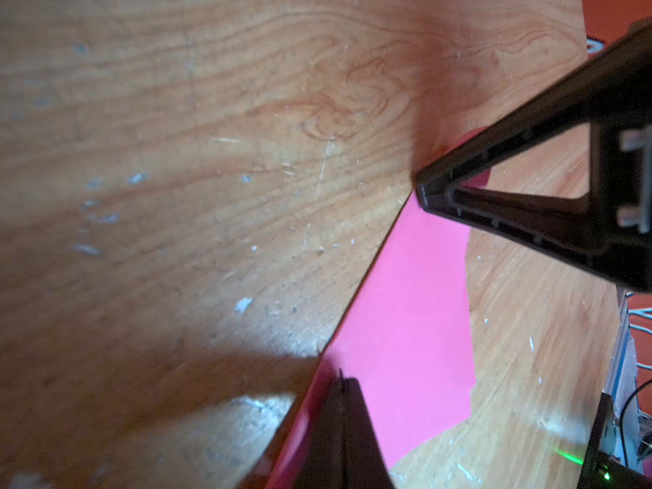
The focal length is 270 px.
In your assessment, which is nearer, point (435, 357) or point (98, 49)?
point (98, 49)

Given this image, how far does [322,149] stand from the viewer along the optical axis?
9.5 centimetres

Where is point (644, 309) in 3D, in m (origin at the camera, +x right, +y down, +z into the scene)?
(0.543, 0.103, 0.438)

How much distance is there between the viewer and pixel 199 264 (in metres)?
0.07

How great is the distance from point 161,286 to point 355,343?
0.07 meters

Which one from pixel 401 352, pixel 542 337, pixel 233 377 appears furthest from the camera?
pixel 542 337

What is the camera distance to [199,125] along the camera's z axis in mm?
74

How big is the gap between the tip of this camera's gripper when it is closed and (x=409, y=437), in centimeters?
5.0

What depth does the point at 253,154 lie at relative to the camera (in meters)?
0.08

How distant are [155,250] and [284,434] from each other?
6.4cm

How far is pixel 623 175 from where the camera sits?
2.95 inches

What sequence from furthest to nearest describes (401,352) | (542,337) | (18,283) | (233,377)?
(542,337), (401,352), (233,377), (18,283)

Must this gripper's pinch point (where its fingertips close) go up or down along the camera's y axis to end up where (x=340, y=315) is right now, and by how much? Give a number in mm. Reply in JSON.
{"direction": "up", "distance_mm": 25}

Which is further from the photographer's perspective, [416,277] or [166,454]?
[416,277]

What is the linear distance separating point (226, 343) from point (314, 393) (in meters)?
0.04

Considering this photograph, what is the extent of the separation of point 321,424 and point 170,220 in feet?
0.21

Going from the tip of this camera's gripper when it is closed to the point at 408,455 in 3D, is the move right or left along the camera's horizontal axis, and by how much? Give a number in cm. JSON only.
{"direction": "right", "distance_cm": 3.1}

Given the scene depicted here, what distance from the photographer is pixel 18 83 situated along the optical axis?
2.19 inches

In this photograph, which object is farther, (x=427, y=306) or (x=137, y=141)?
(x=427, y=306)

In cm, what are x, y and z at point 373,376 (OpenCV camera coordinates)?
(1.9, 4.8, 10.7)

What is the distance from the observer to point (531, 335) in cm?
20.2

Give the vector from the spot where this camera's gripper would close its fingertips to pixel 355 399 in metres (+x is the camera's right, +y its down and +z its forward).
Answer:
(0.004, -0.005, -0.014)

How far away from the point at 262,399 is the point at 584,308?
0.36m

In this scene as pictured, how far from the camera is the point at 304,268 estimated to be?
0.297 ft

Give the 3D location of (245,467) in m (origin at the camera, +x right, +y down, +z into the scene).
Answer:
(-0.022, 0.059, 0.079)

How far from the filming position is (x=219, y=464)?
0.07 meters
